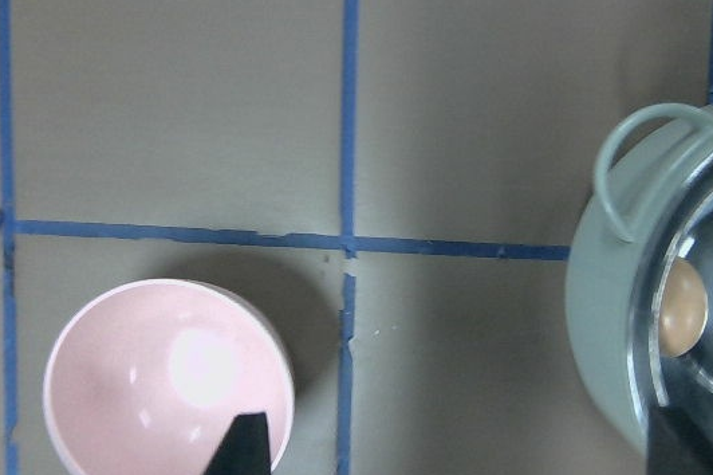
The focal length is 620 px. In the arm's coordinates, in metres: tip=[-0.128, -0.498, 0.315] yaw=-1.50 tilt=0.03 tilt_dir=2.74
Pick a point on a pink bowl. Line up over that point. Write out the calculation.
Pink bowl: at (156, 365)
Where the gripper would land: (428, 222)
Gap right in the image ≈ -0.202 m
Gap up in the image ≈ -0.099 m
Image right, in the arm's axes = (cos(yaw), sin(yaw)) = (cos(-1.50), sin(-1.50)) = (0.071, -0.997)
Image up, in the arm's axes = (-sin(yaw), cos(yaw)) = (0.997, 0.071)
Move = gap right · image right + gap up · image up = -0.202 · (0.071, -0.997) + (-0.099) · (0.997, 0.071) = (-0.113, 0.194) m
New position = tip + move = (-0.128, -0.498) + (-0.113, 0.194) = (-0.241, -0.304) m
Distance to move = √((-0.113)² + 0.194²) = 0.225 m
Lined up to begin with (within 0.02 m)? 0.225 ≥ 0.02, so no
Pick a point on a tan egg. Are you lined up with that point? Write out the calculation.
Tan egg: at (684, 315)
Where the gripper would land: (428, 222)
Gap right in the image ≈ 0.156 m
Gap up in the image ≈ -0.044 m
Image right, in the arm's axes = (cos(yaw), sin(yaw)) = (cos(-1.50), sin(-1.50)) = (0.071, -0.997)
Image up, in the arm's axes = (-sin(yaw), cos(yaw)) = (0.997, 0.071)
Move = gap right · image right + gap up · image up = 0.156 · (0.071, -0.997) + (-0.044) · (0.997, 0.071) = (-0.033, -0.159) m
New position = tip + move = (-0.128, -0.498) + (-0.033, -0.159) = (-0.161, -0.657) m
Distance to move = √((-0.033)² + (-0.159)²) = 0.162 m
Lined up (within 0.02 m)? 0.162 ≥ 0.02, so no
